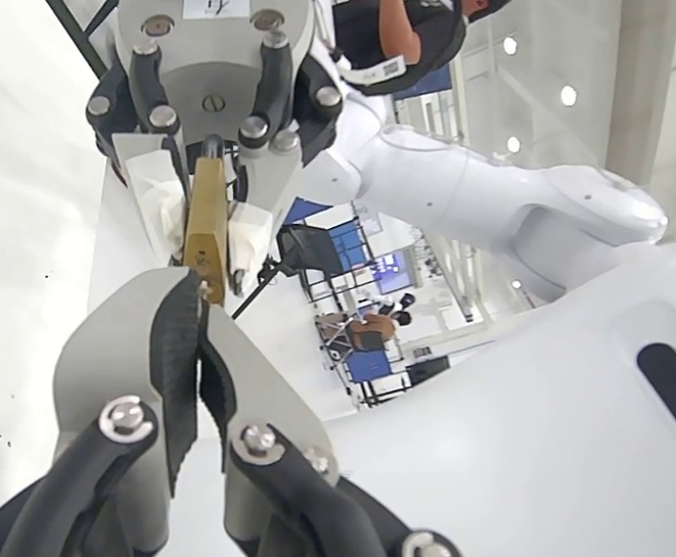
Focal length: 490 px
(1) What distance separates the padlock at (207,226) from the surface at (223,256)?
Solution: Approx. 1 centimeter.
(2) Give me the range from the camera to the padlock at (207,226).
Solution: Approx. 14 centimeters.
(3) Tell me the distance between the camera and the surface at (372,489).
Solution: Approx. 38 centimeters.
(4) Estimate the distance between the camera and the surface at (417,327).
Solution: Approx. 556 centimeters.
